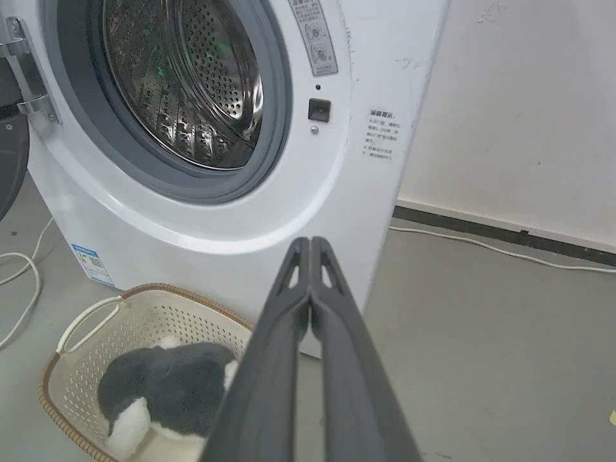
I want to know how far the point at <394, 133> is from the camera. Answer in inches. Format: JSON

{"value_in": 11.8}

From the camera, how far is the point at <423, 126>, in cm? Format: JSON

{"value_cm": 80.8}

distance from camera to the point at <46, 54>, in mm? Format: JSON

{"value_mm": 393}

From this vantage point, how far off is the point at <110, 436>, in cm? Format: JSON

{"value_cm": 43.1}

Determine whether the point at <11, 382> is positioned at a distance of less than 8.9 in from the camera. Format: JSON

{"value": false}

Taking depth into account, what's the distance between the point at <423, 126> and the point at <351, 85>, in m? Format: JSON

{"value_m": 0.598}

